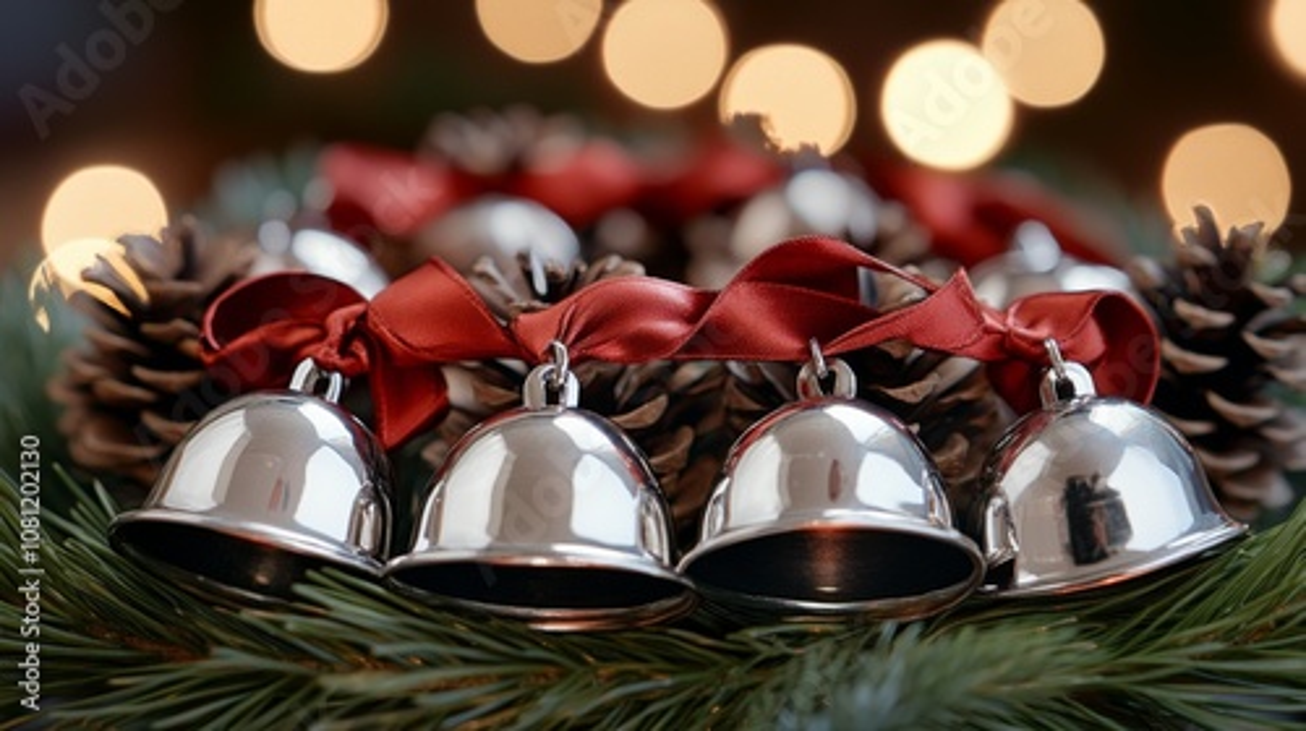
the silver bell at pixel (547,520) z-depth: 31.3 cm
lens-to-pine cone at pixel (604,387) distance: 35.3 cm
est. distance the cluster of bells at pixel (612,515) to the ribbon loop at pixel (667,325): 3.7 cm
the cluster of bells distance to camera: 31.5 cm
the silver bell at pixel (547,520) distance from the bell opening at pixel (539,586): 2.0 cm
